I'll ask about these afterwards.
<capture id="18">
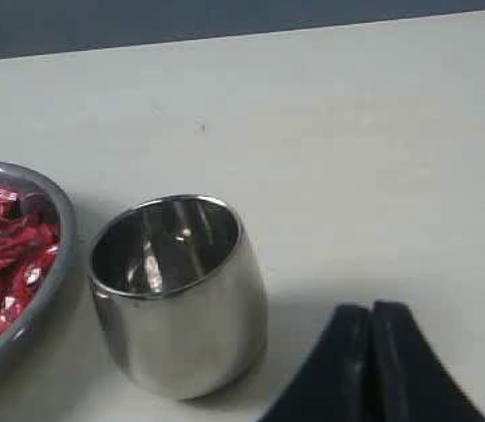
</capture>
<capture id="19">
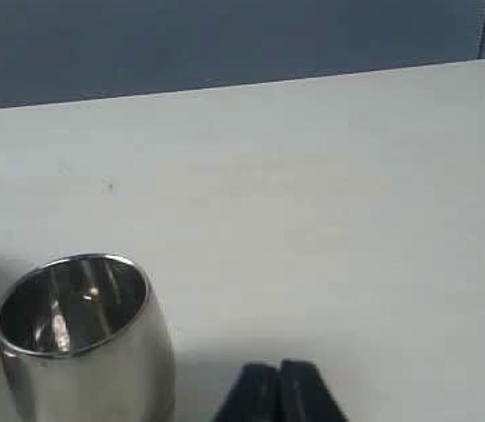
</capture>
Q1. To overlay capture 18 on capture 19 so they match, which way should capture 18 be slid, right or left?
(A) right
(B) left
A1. (B) left

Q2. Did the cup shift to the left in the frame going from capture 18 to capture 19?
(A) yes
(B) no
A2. (A) yes

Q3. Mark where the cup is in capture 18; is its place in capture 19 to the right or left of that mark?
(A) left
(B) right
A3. (A) left

